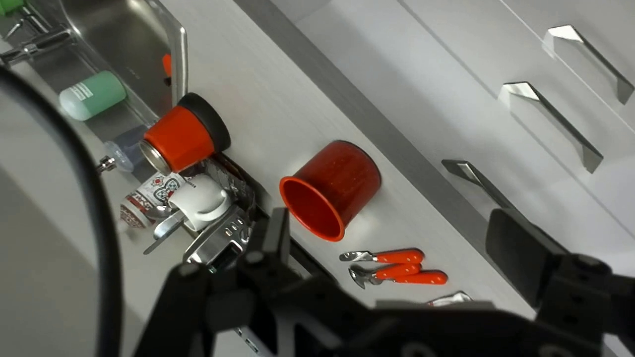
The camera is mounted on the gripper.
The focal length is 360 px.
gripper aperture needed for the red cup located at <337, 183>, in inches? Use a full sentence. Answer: In reality, the red cup located at <337, 183> is 3.1 in wide.
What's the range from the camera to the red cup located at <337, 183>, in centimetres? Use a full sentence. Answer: The red cup located at <337, 183> lies at roughly 37.7 cm from the camera.
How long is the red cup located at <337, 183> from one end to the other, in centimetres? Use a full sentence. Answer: At its longest, the red cup located at <337, 183> measures roughly 11.5 cm.
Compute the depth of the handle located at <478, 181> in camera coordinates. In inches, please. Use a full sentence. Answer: The camera is separated from the handle located at <478, 181> by 17.1 in.
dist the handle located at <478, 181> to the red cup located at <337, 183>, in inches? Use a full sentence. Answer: distance from the handle located at <478, 181> to the red cup located at <337, 183> is roughly 7.2 in
